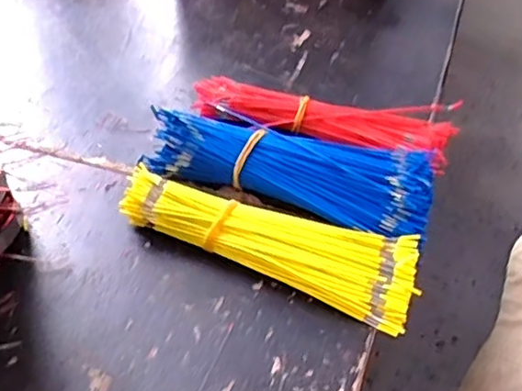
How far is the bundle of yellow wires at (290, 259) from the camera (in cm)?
49.7
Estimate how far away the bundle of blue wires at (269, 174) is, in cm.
54.3
